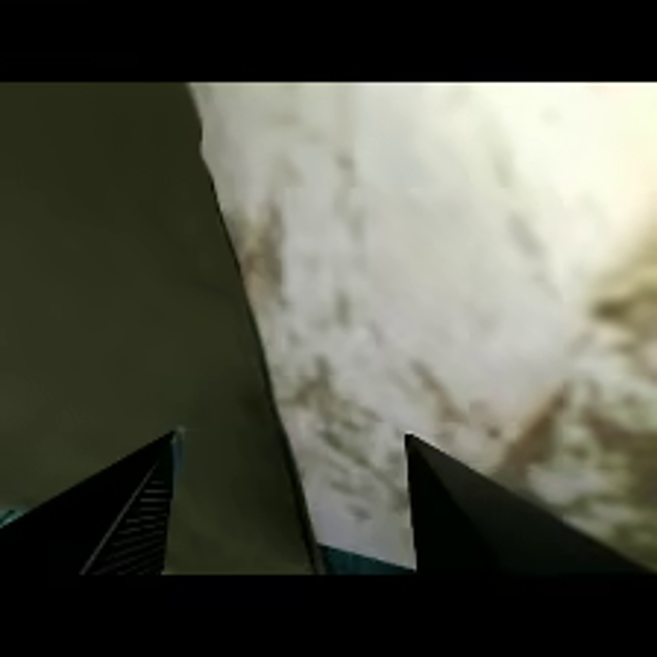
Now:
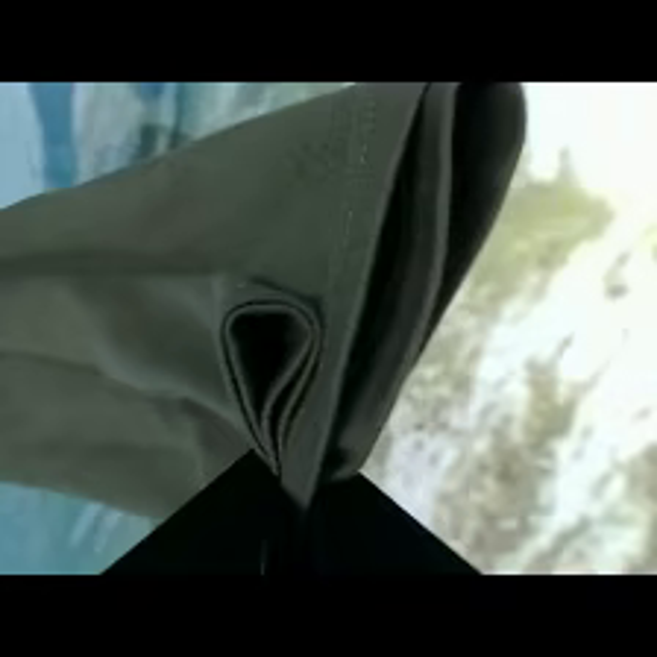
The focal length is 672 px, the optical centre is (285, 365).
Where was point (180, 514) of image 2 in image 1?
on the gripper
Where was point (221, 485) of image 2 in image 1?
on the gripper
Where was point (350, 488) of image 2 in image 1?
on the gripper
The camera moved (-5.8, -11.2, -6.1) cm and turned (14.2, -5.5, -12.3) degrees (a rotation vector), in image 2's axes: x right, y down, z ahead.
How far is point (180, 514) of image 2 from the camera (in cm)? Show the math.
In image 1: it moves with the camera, so can't triangulate
Depth ≈ 14.8 cm
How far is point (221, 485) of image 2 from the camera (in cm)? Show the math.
In image 1: it moves with the camera, so can't triangulate
Depth ≈ 16.4 cm
